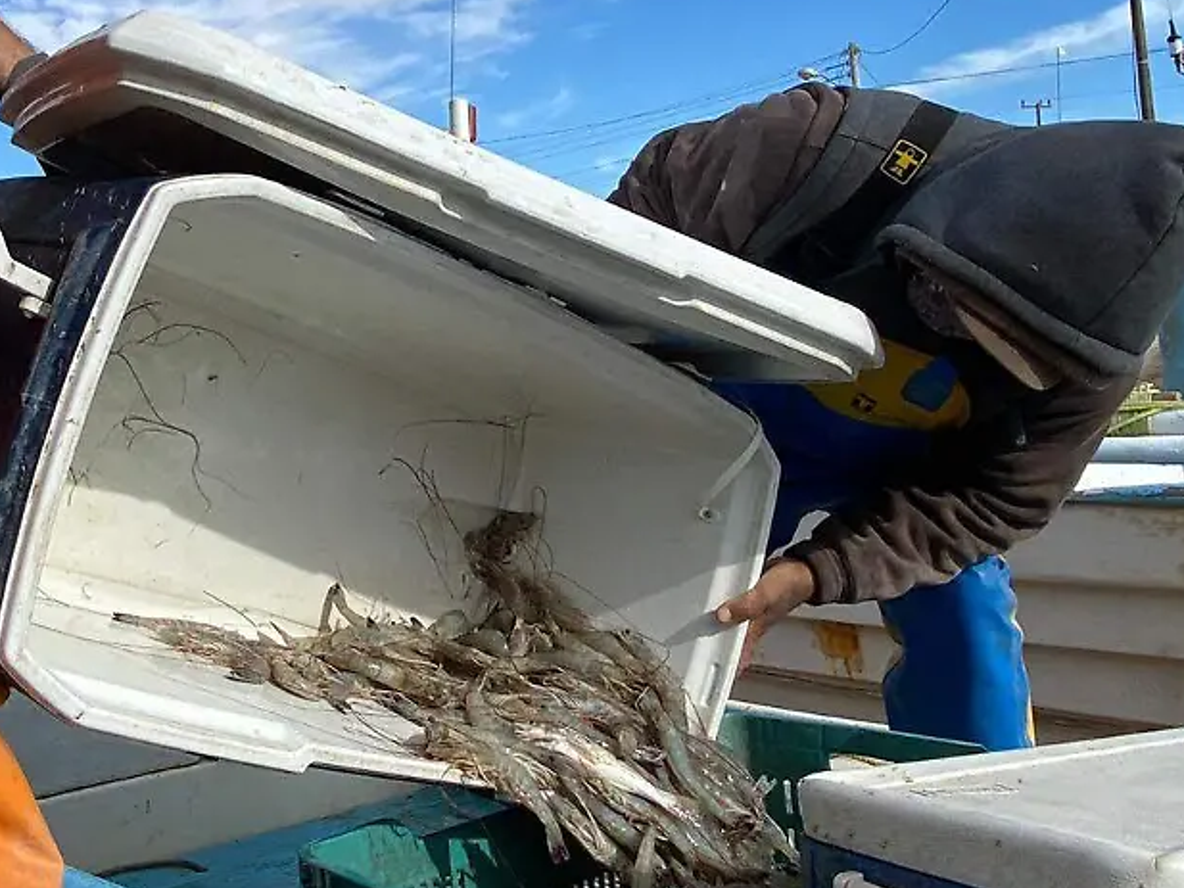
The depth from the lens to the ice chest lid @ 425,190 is 117 centimeters.
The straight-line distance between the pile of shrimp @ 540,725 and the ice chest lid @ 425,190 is 47 centimeters.
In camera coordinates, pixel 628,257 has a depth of 122 centimeters.
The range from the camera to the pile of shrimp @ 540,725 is 141 centimeters.
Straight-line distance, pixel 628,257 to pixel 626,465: 45 centimeters.
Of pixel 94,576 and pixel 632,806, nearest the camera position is pixel 632,806.
